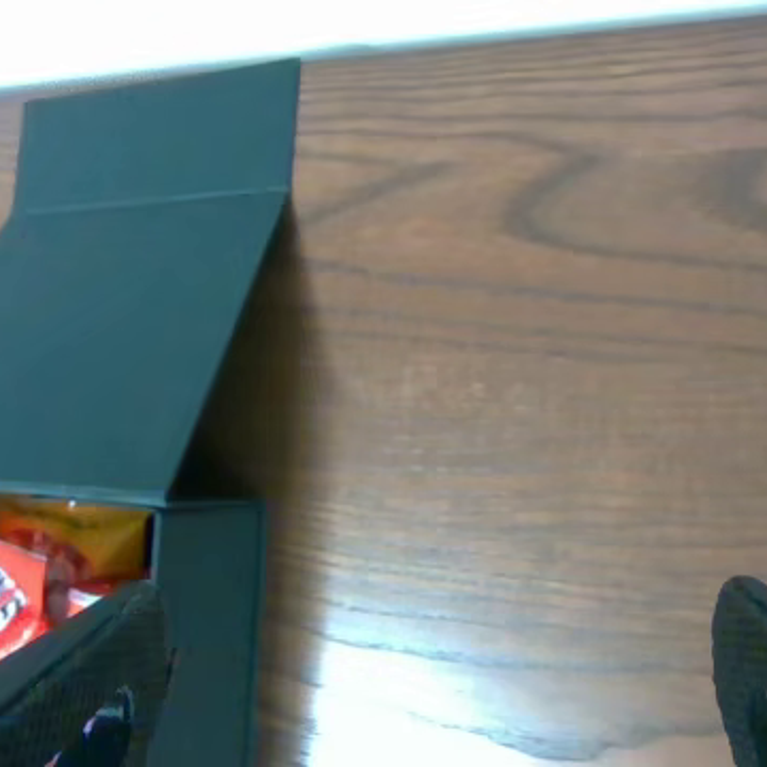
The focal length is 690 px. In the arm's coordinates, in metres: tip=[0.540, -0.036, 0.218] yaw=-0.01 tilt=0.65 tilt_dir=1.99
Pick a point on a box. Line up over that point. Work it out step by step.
Box: at (45, 403)
Spot straight below the gripper: (586, 534)
Gap right in the picture ≈ -0.248 m
Gap up in the picture ≈ 0.059 m
Picture right, in the arm's axes = (cos(yaw), sin(yaw)) = (cos(-0.01), sin(-0.01)) = (1.000, -0.010)
Picture up, in the arm's axes = (-sin(yaw), cos(yaw)) = (0.010, 1.000)
Move = gap right · picture right + gap up · picture up = -0.248 · (1.000, -0.010) + 0.059 · (0.010, 1.000) = (-0.247, 0.061) m
New position = tip + move = (0.540, -0.036) + (-0.247, 0.061) = (0.293, 0.025) m
Distance to move = √((-0.247)² + 0.061²) = 0.254 m
Lined up to begin with (within 0.02 m)? 0.254 ≥ 0.02, so no
